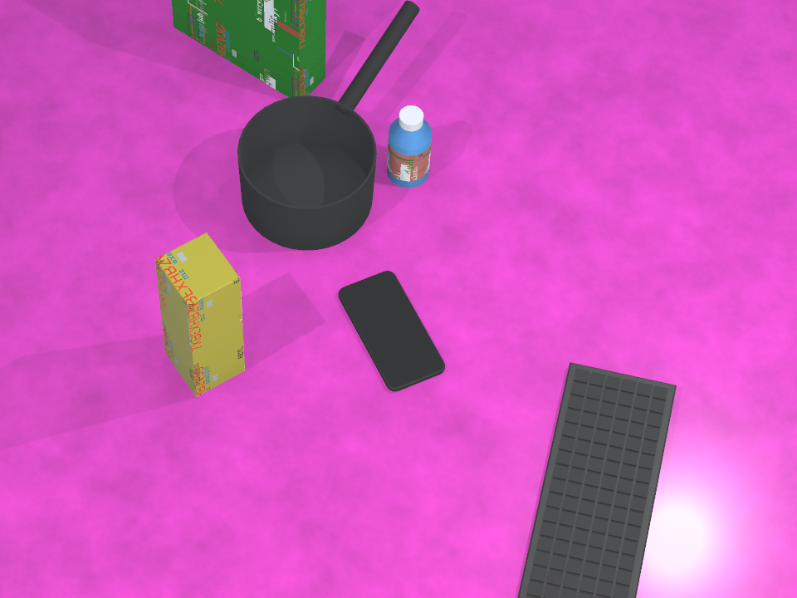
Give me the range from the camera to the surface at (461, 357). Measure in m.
2.67m

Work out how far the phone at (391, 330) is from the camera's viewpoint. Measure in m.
2.67m

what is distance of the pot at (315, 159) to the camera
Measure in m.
2.81m

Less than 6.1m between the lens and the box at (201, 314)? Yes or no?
Yes

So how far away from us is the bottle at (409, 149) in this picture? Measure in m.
2.72m

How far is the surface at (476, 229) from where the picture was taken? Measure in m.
2.76m

